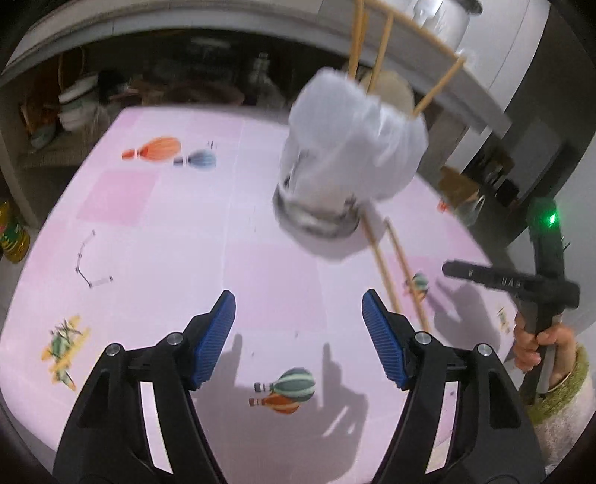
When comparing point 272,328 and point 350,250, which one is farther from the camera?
point 350,250

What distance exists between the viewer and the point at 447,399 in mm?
173

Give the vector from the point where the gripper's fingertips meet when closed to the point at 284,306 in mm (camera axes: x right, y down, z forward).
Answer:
(-14, 30, 75)

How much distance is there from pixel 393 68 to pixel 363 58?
6.4 cm

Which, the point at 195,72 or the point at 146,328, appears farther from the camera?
the point at 195,72

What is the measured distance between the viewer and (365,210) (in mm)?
337

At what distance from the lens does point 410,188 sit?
0.44 metres

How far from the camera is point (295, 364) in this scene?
0.567ft

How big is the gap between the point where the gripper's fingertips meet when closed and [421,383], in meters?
0.09

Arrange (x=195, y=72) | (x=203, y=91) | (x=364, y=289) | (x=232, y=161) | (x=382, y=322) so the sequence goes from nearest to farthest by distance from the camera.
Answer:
(x=382, y=322), (x=364, y=289), (x=232, y=161), (x=203, y=91), (x=195, y=72)

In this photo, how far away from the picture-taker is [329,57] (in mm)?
652

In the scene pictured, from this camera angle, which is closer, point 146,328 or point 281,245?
point 146,328

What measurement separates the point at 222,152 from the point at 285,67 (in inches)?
23.15

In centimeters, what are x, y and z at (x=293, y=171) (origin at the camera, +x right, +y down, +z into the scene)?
(-0.6, -6.4, 21.9)

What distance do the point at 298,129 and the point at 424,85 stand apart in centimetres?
39.1

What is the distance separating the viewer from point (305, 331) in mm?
196

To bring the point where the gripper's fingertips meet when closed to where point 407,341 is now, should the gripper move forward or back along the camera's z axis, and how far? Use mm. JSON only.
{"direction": "back", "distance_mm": 59}

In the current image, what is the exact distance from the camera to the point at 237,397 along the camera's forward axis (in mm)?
140

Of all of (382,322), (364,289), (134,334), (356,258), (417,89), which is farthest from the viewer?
(417,89)

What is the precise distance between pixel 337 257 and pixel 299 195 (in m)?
0.09

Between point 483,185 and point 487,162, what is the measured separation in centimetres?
52.5

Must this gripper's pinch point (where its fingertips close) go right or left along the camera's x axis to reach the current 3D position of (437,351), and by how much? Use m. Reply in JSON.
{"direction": "right", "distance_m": 0.049}

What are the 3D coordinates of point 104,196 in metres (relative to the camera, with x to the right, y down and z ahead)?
(-0.242, -0.050, 0.203)

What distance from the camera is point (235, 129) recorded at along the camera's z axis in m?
0.36

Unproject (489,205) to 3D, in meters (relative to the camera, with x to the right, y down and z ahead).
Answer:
(2.793, -0.463, 2.492)

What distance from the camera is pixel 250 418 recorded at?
13.1cm

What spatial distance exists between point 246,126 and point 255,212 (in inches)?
8.08
